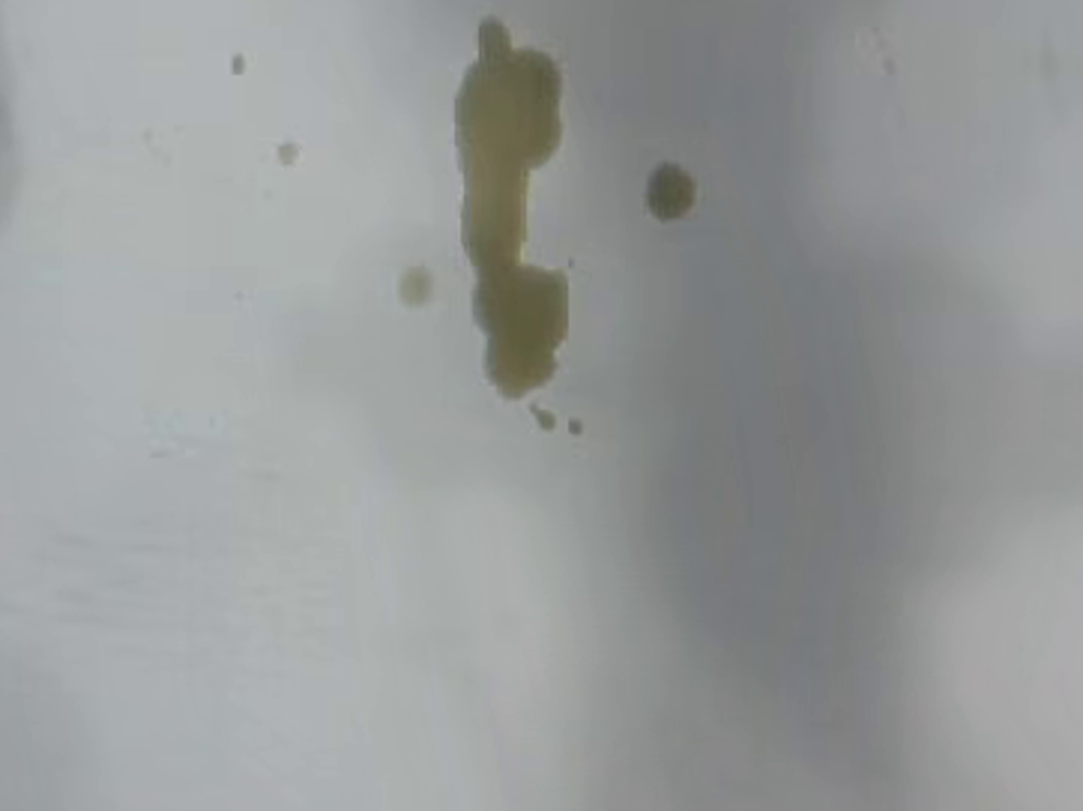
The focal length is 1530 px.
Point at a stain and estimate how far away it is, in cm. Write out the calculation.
Pixel: (504, 109)
Edges: (506, 30), (517, 395)
Size in the image = sqrt((517 - 506)^2 + (395 - 30)^2) = 365 px
True size: about 8.3 cm
Depth = focal length * true size / size in the image = 1530 * 8.3 / 365 = 34.8 cm
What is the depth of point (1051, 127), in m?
0.29
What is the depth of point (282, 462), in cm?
41.8
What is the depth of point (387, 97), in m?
0.38
